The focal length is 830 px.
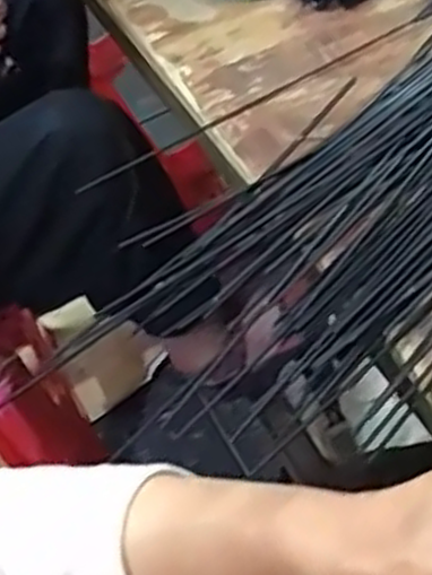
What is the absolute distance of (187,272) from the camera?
51.8 centimetres

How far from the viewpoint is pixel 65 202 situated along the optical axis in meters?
0.741

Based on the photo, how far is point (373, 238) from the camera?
1.649ft

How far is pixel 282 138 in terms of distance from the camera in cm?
58.6

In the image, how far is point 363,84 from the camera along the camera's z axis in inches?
23.66

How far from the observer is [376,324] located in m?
0.477

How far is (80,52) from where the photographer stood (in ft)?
3.062

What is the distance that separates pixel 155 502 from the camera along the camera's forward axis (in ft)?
0.990

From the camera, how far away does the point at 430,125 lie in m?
0.541
